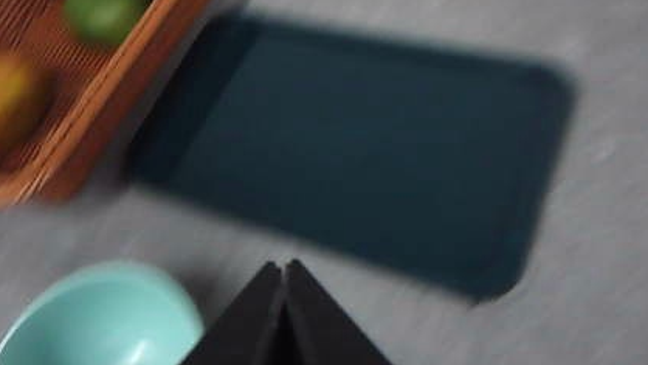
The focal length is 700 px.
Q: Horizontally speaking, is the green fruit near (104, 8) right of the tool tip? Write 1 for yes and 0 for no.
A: 0
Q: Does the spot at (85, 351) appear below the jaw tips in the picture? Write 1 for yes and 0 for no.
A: 1.
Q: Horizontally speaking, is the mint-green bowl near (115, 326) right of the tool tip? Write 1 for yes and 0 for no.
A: 0
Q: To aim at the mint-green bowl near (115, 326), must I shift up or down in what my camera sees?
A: Down, in its own frame.
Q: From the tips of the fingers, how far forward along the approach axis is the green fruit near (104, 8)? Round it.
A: 39 cm in the pointing direction.
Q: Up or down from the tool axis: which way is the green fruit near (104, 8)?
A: Move down.
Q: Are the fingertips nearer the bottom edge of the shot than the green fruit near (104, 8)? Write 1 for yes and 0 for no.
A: 1.
